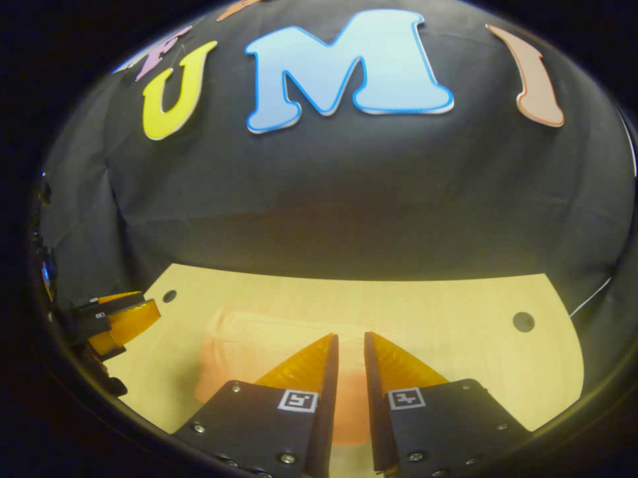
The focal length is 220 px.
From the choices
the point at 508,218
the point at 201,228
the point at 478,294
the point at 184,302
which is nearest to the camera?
the point at 508,218

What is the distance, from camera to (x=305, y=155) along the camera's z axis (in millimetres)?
222

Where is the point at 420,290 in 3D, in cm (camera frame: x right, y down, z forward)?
(12.6, 7.4, 23.9)

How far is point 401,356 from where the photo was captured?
0.333 feet

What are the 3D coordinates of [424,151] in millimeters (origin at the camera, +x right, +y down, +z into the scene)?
(103, -103, 180)

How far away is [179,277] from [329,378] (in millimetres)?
398

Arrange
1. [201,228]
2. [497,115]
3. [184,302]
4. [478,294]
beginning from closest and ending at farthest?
[497,115] < [478,294] < [184,302] < [201,228]

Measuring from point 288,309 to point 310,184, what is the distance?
17.5 cm

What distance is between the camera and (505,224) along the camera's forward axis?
0.185m

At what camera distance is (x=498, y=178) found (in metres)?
0.162

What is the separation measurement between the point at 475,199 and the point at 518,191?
0.062 metres

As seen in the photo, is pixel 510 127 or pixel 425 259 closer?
pixel 510 127

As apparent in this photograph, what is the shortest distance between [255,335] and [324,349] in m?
0.139

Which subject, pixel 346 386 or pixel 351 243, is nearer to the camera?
pixel 346 386

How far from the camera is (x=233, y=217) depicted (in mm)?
302

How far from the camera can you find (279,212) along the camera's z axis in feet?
0.899

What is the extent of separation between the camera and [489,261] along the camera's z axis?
0.219 meters

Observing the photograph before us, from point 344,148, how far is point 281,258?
0.654 feet

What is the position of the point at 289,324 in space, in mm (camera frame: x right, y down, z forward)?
(-38, 114, 234)

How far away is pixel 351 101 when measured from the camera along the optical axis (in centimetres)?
17.2

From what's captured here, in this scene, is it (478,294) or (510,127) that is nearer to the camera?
(510,127)

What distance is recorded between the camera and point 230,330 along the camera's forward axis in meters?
0.235

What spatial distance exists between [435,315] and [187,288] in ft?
1.291
